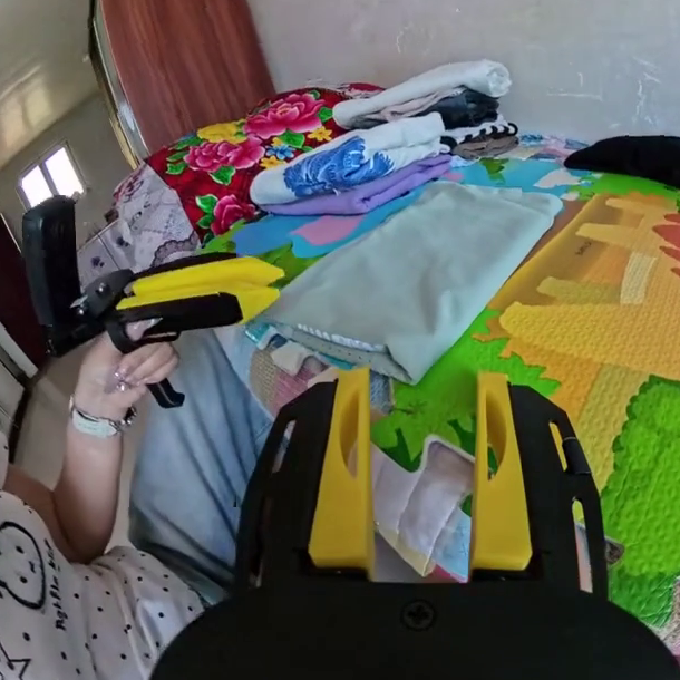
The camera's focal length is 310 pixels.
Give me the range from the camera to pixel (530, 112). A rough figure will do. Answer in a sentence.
I'd estimate 0.87 m.
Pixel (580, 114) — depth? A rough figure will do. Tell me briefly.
About 0.73 m.
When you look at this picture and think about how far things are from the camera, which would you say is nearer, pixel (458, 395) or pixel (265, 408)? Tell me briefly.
Pixel (458, 395), it seems.
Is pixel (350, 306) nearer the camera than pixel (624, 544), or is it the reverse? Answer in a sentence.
Pixel (624, 544) is in front.
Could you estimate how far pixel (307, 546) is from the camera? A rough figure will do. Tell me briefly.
About 0.06 m from the camera.
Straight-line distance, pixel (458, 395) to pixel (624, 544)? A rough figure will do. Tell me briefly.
Straight line: 0.16 m.
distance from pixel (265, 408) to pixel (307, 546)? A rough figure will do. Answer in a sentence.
I get 0.41 m.
